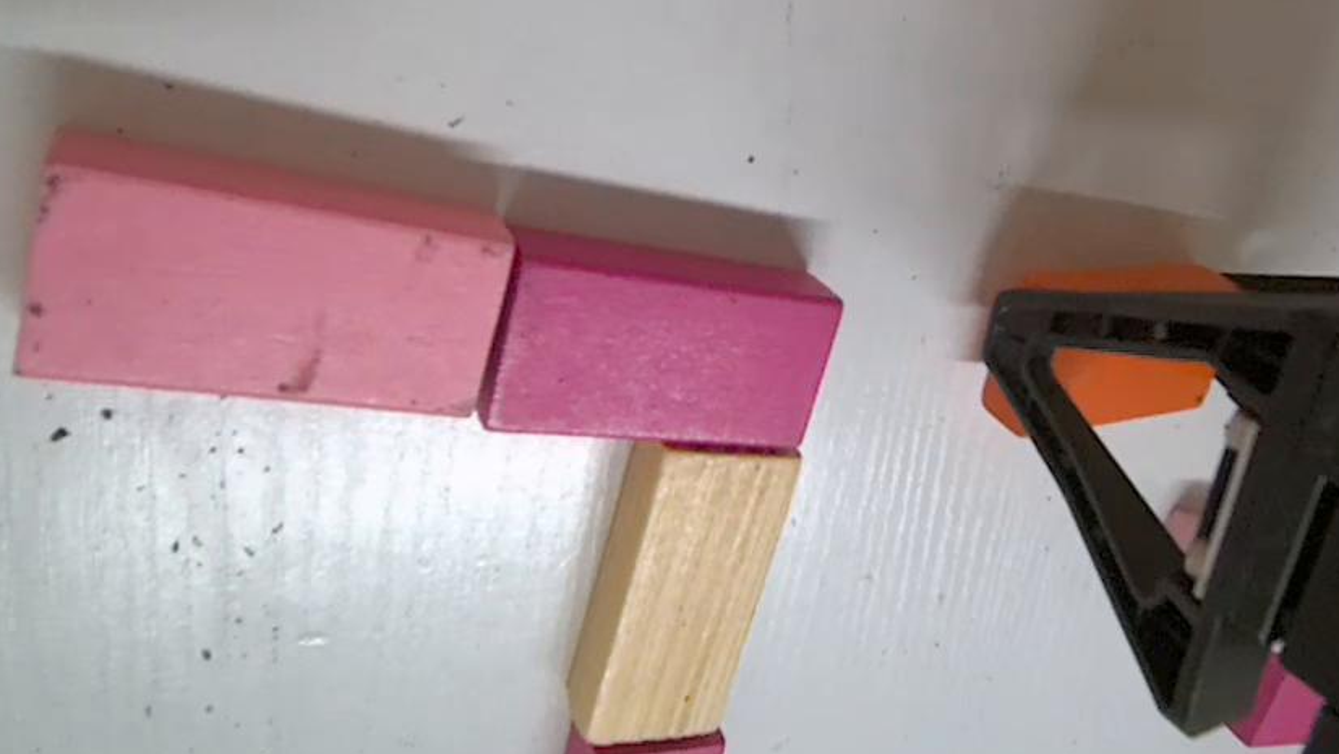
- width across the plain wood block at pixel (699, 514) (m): 0.032
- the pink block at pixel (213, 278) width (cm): 3.0
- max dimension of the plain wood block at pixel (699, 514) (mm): 59
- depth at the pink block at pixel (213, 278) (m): 0.146
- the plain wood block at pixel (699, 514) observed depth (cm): 20.0
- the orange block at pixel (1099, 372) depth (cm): 23.2
